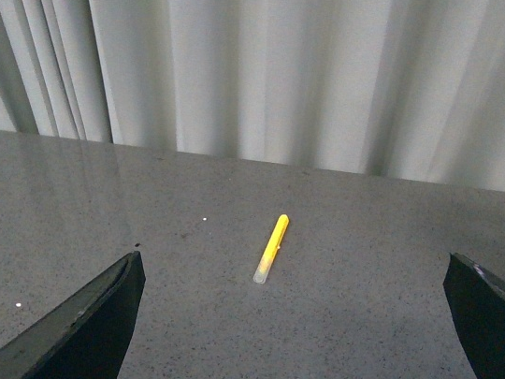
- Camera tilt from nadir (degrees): 59°
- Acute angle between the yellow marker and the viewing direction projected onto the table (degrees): 17°
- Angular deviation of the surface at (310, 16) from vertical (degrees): 4°
